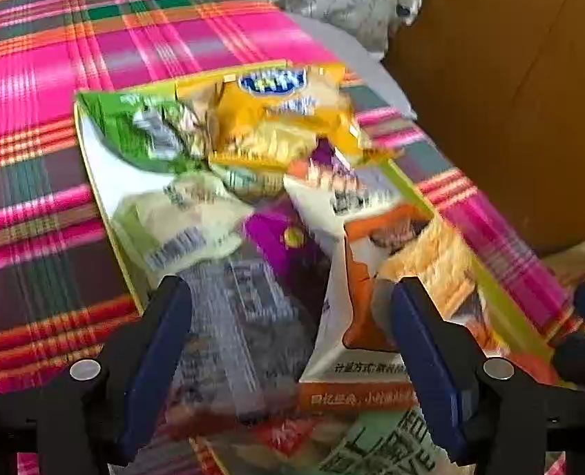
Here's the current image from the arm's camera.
Measured from the camera, the spot at (440, 233) is 147 millimetres away.
In this photo, of the spot at (568, 105) and the spot at (58, 208), the one closer to the camera is the spot at (58, 208).
In the real scene, the spot at (568, 105) and the spot at (175, 324) are separated by 883 millimetres, point to point.
Measured point to point, the spot at (58, 208) and the spot at (440, 233) are 196 millimetres apart.
How much farther the spot at (418, 84) is than the spot at (119, 450) from the camera: 946 millimetres.
The segment joining the spot at (155, 250) and the spot at (119, 450) has a length of 118 millimetres.
